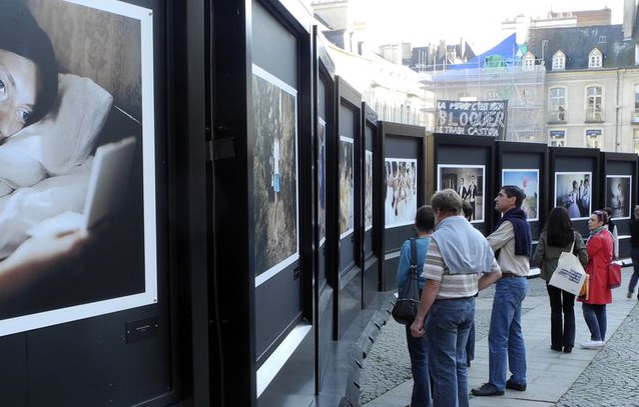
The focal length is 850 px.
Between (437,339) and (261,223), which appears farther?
(437,339)

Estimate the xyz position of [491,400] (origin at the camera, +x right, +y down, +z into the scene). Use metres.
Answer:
(1.52, 1.75, 7.59)

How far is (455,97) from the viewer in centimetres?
4849

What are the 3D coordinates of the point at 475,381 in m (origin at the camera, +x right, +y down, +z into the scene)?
(1.53, 1.75, 8.43)

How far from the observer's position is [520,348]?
7.94 meters

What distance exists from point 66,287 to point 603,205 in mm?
20674

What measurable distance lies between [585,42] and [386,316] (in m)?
66.4

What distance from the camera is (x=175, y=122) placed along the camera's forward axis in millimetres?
3111

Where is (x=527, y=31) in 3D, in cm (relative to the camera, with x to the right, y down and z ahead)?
(1809, -1505, 7559)

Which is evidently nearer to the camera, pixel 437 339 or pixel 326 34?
pixel 437 339

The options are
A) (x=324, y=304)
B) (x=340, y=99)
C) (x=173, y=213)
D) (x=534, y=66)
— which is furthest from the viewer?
(x=534, y=66)

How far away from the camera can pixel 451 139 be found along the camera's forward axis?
15.9 m

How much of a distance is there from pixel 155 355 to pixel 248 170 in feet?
3.31

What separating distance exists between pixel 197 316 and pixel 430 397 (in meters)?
4.37

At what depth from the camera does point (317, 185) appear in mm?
6212

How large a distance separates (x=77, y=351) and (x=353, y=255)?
813cm

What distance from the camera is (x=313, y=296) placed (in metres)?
5.70

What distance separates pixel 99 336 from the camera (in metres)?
2.74

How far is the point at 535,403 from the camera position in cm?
748

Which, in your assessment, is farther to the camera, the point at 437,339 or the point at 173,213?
the point at 437,339

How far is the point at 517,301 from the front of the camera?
7.72 m

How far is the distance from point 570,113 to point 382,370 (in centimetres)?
6549

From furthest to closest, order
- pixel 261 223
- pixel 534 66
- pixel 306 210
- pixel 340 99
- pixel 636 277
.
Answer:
pixel 534 66 → pixel 636 277 → pixel 340 99 → pixel 306 210 → pixel 261 223
